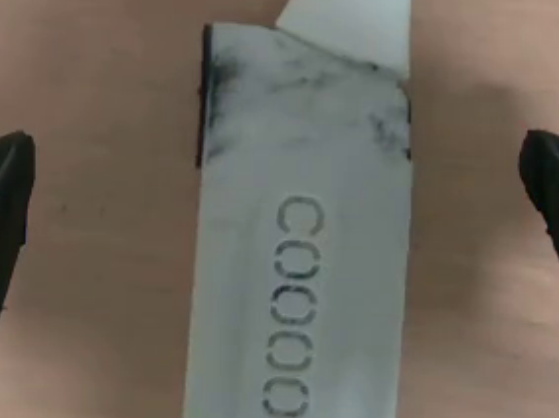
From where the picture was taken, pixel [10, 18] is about 16 cm away.
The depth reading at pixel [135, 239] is 16 cm.
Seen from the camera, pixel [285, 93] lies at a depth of 14 cm.
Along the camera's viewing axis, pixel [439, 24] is 18 cm out.
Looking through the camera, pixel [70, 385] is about 16 cm away.
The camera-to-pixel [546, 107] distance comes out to 18 cm.
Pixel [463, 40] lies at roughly 18 cm from the camera.
